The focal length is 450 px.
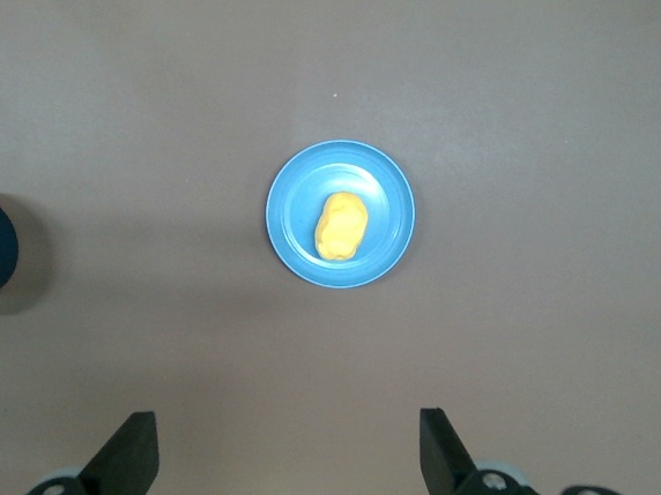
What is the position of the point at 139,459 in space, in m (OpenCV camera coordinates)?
(-0.057, 0.064, 0.131)

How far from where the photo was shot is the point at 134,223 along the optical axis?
626 millimetres

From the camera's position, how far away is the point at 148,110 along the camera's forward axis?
60.1 cm

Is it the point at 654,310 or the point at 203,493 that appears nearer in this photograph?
the point at 654,310

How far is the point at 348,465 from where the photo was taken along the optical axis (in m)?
0.681

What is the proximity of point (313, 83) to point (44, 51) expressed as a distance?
1.198ft

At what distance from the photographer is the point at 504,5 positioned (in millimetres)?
578

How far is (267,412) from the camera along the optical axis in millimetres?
669

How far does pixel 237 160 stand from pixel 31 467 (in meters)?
0.588

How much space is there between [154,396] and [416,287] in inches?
16.76

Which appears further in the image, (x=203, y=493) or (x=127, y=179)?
(x=203, y=493)

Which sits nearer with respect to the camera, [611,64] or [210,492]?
[611,64]

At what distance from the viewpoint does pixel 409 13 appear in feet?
1.904

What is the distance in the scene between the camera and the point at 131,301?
0.644 metres

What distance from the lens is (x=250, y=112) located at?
0.601 meters

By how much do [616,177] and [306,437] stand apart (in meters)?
0.576

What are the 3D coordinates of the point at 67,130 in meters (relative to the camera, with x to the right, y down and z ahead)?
(-0.363, -0.161, 0.606)

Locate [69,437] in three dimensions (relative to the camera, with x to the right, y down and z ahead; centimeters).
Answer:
(-40.7, 29.8, 67.7)

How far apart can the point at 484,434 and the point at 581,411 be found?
0.479 feet

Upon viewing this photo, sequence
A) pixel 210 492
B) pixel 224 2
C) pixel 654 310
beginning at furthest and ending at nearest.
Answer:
1. pixel 210 492
2. pixel 654 310
3. pixel 224 2

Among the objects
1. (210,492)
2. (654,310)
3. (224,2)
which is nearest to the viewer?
(224,2)

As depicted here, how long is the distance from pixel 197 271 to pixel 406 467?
0.435 metres

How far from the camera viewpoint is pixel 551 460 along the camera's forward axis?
26.66 inches
